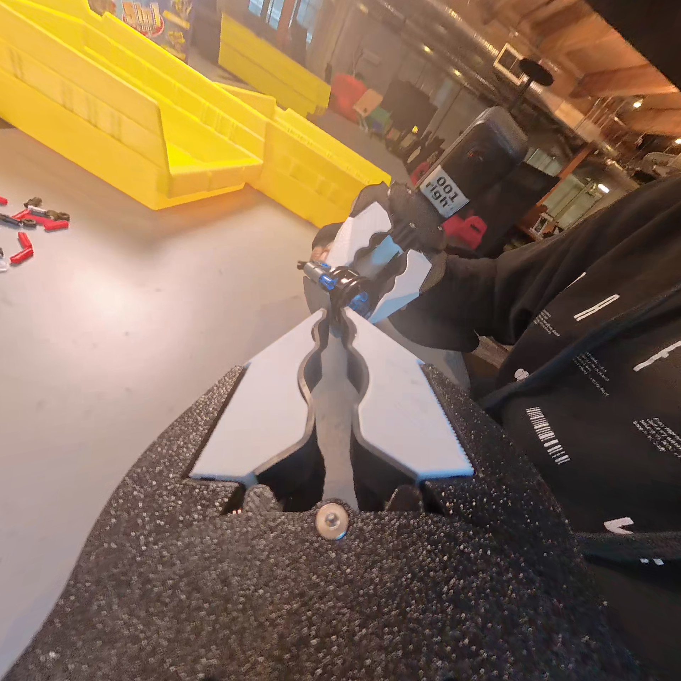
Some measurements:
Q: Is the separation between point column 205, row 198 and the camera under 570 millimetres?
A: yes
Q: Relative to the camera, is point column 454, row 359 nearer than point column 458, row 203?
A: no
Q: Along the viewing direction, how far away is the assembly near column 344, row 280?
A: ~153 millimetres
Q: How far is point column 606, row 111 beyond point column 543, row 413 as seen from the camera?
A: ~4357 millimetres
